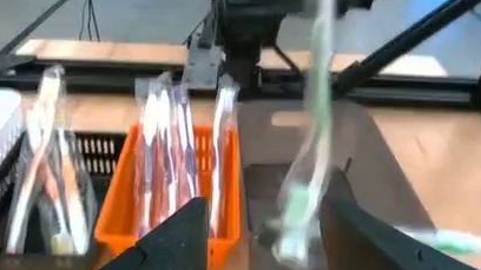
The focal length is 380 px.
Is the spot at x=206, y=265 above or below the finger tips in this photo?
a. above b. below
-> b
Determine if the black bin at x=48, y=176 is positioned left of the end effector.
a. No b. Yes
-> b
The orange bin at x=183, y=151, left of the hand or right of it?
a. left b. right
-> a
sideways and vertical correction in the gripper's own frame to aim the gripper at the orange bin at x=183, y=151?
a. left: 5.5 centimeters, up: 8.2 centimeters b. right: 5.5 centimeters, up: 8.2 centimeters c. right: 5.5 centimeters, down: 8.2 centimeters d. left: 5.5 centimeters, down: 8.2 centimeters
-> d
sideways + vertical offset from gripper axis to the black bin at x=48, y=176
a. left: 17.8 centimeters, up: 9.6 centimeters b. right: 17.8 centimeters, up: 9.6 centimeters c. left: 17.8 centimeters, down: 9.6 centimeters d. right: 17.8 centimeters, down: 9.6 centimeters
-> c
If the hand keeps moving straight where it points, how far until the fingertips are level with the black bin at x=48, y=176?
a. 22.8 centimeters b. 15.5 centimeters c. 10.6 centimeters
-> a
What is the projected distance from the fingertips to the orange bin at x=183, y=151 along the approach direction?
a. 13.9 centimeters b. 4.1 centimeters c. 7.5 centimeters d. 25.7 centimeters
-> d
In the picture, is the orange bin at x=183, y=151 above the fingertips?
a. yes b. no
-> a
